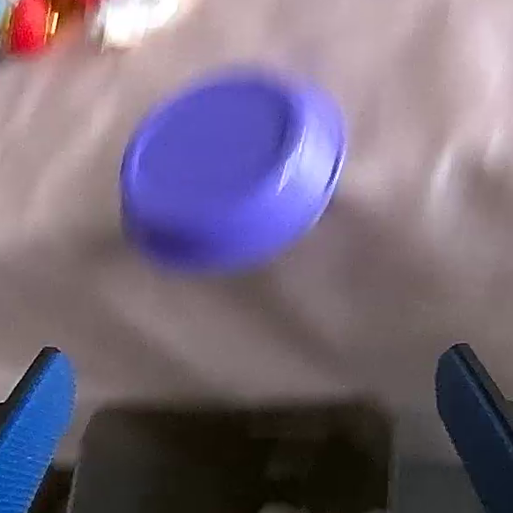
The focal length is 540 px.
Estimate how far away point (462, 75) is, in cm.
16.0
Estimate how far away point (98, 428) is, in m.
0.313
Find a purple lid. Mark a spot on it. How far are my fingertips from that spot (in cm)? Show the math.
Where the fingertips would meet: pixel (254, 364), depth ≈ 12.9 cm
Purple lid: pixel (229, 173), depth ≈ 15.4 cm
Ahead = object depth - fingertip depth = 15.4 - 12.9 = 2.5 cm
Right of the fingertips ≈ -0.7 cm
Down from the fingertips ≈ -4.8 cm
Total distance = sqrt(ahead^2 + right^2 + down^2) = sqrt(2.5^2 + (-0.7)^2 + (-4.8)^2) = 5.5 cm
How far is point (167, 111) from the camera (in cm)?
18.2
